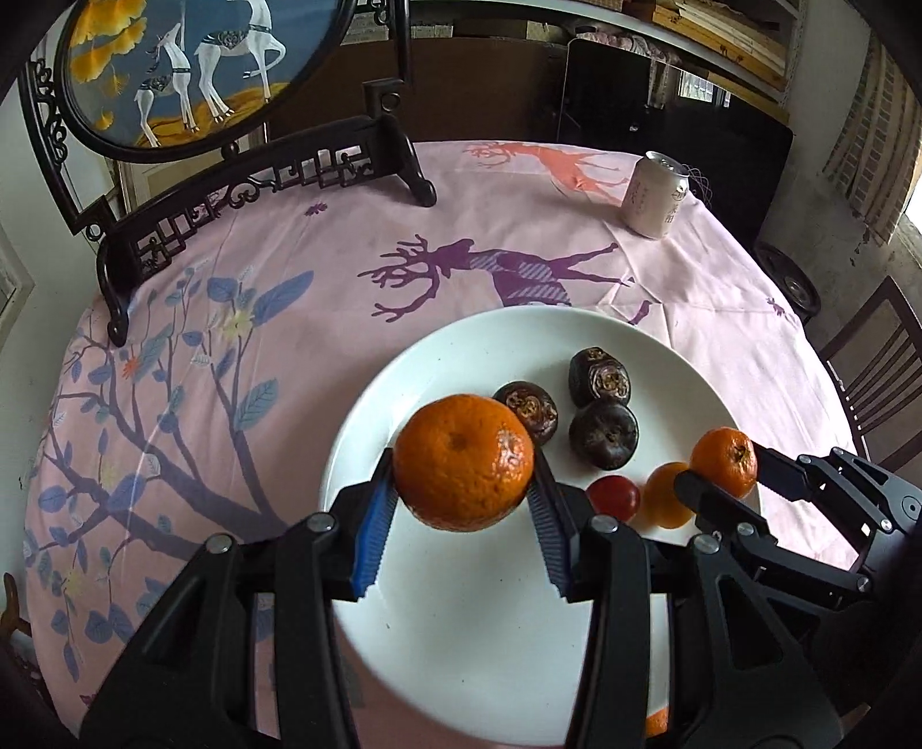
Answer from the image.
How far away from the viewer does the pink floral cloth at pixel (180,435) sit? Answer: approximately 194 mm
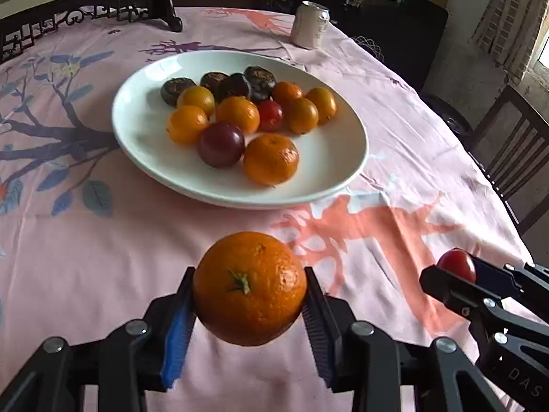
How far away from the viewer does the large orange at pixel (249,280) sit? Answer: approximately 94 mm
